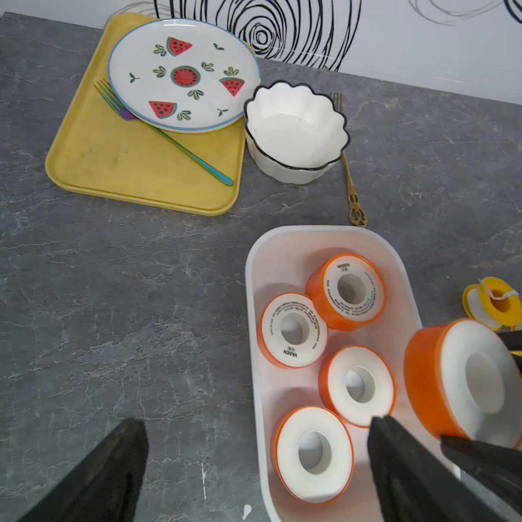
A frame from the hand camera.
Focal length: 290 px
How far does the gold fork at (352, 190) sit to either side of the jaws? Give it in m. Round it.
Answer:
0.13 metres to the right
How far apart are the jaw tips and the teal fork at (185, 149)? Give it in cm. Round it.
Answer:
approx. 35 centimetres
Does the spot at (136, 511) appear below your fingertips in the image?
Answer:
yes
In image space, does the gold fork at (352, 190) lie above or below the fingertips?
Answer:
above
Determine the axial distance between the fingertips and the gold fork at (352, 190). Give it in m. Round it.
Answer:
approx. 0.34 metres
